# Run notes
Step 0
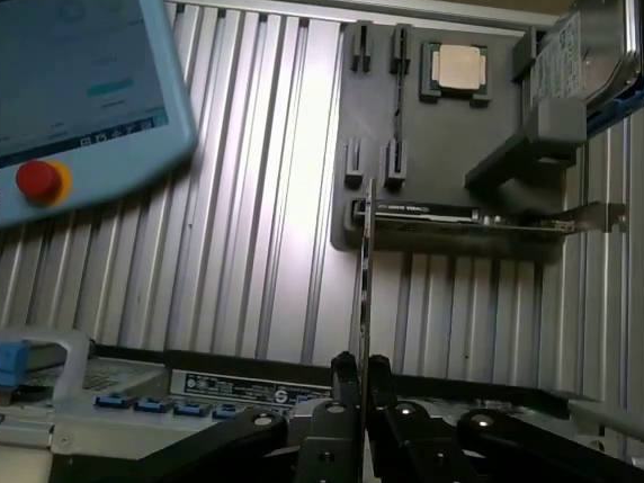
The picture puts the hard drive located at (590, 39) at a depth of 30 cm.
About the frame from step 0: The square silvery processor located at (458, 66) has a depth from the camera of 40 cm.
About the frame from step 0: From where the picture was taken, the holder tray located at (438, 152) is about 40 cm away.
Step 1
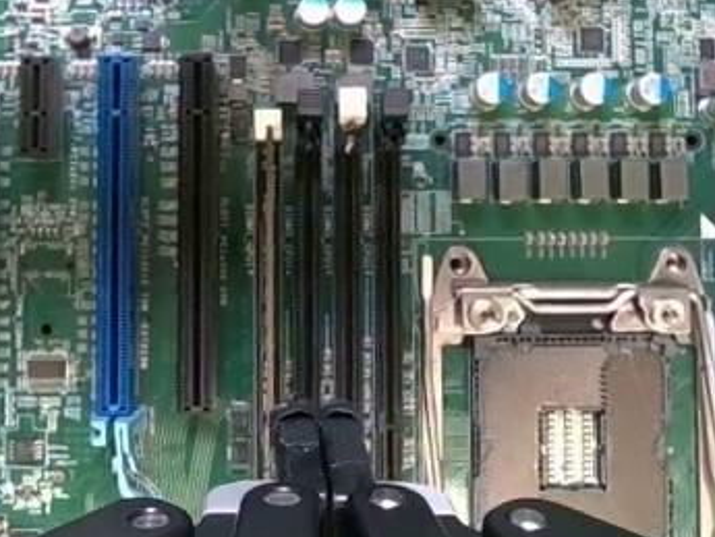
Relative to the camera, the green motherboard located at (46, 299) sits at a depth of 20 cm.
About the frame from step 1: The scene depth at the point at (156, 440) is 21 cm.
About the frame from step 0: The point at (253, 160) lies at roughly 40 cm from the camera.
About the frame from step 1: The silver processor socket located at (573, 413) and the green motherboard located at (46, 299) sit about 14 cm from each other.
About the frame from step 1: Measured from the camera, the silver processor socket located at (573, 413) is 22 cm away.
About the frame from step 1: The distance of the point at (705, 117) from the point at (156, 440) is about 17 cm.
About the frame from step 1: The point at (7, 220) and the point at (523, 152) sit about 14 cm from each other.
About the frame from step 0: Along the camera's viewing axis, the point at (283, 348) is 38 cm out.
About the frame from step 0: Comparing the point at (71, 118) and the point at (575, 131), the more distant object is the point at (71, 118).
